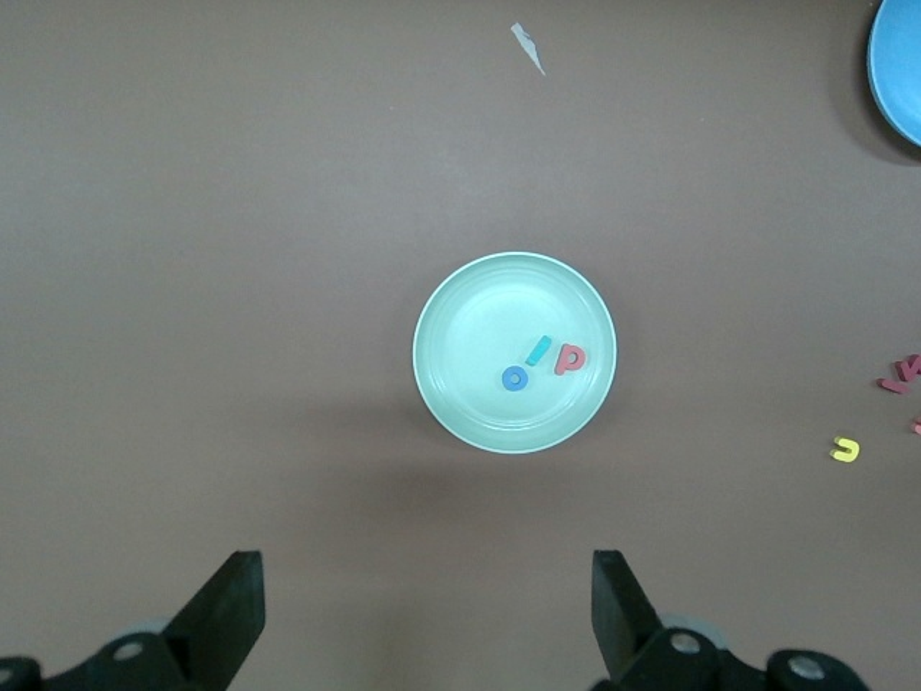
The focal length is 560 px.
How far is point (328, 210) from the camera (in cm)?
54.7
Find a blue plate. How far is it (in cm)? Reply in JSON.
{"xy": [894, 53], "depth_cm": 52.7}
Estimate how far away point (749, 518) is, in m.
0.590
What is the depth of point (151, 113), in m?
0.534
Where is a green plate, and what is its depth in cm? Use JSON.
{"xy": [484, 320], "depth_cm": 55.5}
